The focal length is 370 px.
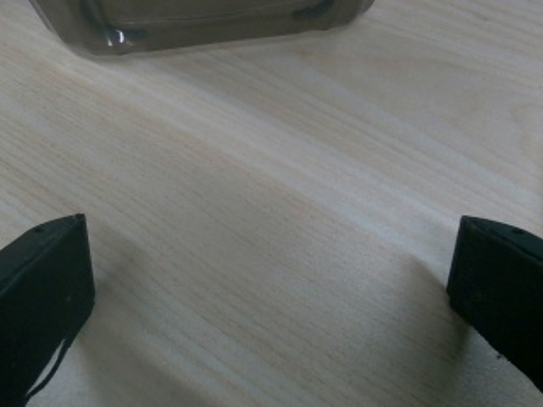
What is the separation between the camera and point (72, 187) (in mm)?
110

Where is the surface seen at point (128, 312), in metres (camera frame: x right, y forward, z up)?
(-0.038, 0.095, -0.029)

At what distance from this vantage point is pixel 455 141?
0.426ft

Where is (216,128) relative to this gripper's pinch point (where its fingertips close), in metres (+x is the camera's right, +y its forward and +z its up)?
(-0.017, 0.012, 0.034)

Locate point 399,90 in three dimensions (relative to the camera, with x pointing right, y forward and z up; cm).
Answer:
(4.6, 13.8, 4.1)

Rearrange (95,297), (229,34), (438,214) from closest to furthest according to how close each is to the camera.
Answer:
(95,297) < (438,214) < (229,34)

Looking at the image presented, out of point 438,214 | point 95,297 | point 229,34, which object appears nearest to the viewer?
point 95,297

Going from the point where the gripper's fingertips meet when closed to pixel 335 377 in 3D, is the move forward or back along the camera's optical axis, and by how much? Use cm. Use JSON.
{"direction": "back", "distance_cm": 1.9}

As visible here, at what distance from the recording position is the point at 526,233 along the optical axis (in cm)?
8.3

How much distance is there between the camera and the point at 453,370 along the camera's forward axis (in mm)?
97

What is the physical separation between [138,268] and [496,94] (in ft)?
0.453

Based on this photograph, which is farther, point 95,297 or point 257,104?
point 257,104

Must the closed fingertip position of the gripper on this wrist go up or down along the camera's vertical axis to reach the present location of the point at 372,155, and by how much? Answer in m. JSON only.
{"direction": "up", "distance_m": 0.024}

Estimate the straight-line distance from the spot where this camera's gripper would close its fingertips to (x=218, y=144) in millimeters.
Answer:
33

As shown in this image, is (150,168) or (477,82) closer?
(150,168)

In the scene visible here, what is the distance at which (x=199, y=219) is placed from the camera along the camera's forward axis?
0.109 metres

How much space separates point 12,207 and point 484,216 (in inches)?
5.65

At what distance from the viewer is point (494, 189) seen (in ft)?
0.401

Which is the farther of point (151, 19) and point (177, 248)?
point (151, 19)

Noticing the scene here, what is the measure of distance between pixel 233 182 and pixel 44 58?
0.295 ft

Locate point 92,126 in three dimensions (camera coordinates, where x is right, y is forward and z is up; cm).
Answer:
(-6.1, 12.0, 2.6)

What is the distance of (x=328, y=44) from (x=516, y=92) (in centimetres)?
7.0

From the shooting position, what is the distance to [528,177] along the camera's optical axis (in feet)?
0.410

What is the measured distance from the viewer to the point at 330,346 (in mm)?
97

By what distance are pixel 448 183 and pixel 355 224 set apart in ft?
0.113

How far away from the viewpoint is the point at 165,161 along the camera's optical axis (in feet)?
0.383
